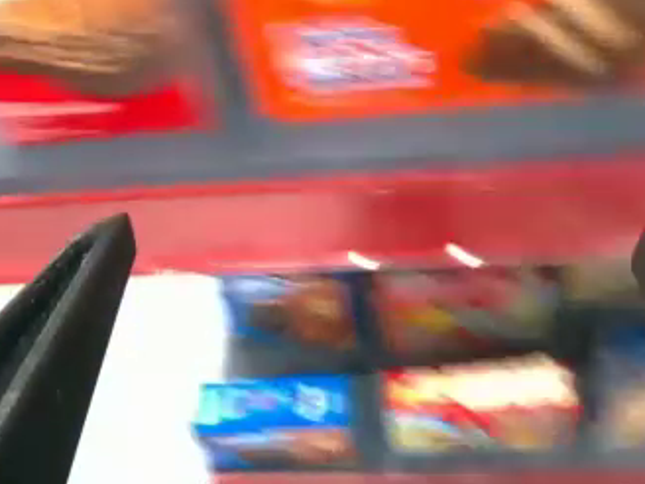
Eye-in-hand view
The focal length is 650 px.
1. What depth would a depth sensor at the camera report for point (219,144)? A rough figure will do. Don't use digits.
twenty-seven centimetres
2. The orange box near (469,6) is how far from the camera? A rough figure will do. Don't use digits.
twenty-three centimetres
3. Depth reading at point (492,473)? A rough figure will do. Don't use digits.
fifty-eight centimetres
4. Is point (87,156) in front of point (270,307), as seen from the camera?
yes
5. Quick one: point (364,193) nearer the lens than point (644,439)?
yes
